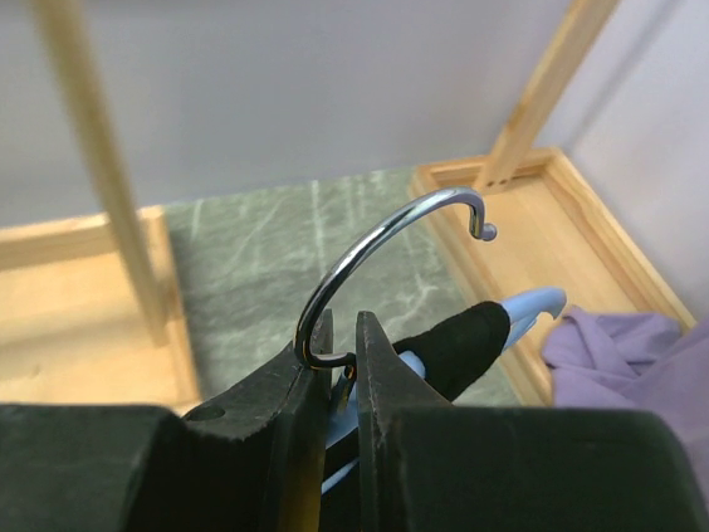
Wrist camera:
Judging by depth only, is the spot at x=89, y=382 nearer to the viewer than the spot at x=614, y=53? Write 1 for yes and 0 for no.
1

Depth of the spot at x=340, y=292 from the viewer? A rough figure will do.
The camera is 565 millimeters from the spot at x=340, y=292.

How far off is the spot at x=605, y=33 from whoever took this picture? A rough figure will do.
About 606 millimeters.

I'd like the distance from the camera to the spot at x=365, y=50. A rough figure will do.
Maybe 526 millimeters.

